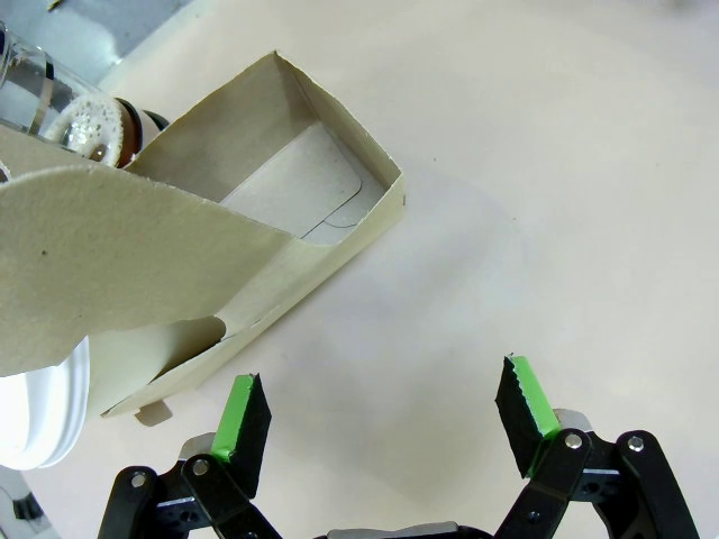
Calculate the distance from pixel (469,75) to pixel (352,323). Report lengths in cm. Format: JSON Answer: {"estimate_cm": 17.6}
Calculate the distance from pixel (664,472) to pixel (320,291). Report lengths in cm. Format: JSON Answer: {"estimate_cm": 20.4}
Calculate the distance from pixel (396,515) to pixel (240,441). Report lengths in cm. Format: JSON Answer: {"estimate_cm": 17.7}
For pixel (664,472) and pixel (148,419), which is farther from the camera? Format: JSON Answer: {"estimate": "pixel (148,419)"}
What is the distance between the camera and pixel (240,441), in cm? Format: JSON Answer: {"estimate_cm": 10.2}
